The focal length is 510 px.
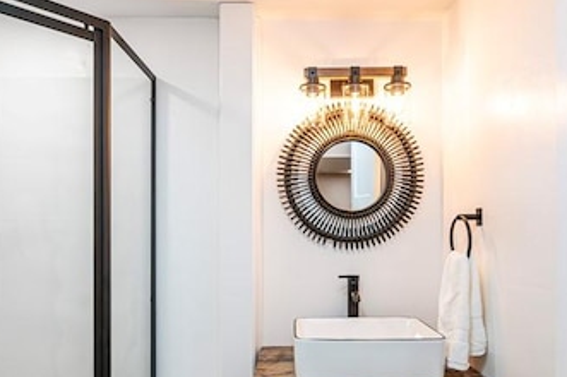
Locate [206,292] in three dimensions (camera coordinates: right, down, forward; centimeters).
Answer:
(-33, 46, 217)

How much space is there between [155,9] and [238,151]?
0.70 metres

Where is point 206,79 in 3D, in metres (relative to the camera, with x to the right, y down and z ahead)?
(-0.33, -0.46, 2.26)

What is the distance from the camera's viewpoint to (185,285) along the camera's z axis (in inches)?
85.6

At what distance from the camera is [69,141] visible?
5.50 feet

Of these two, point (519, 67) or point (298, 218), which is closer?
point (519, 67)

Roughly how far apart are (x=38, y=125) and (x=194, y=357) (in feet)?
3.66

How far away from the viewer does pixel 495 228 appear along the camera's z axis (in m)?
1.57

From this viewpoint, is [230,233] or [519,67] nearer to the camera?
[519,67]

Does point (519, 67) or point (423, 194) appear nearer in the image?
point (519, 67)

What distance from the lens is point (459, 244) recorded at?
76.0 inches

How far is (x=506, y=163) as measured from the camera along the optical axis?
1499mm

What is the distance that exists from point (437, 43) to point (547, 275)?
51.0 inches

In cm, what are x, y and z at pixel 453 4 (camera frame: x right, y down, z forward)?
(67, -72, 208)

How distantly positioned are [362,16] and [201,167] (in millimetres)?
929

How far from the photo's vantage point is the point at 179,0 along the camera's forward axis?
6.86 ft

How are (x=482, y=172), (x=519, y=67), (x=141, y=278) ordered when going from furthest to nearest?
1. (x=141, y=278)
2. (x=482, y=172)
3. (x=519, y=67)

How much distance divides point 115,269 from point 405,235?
1.18m

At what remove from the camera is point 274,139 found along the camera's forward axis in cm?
219

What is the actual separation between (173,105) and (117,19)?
17.3 inches

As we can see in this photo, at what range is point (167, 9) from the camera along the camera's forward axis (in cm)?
218

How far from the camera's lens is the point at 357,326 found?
199 cm

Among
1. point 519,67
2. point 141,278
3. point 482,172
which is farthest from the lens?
point 141,278
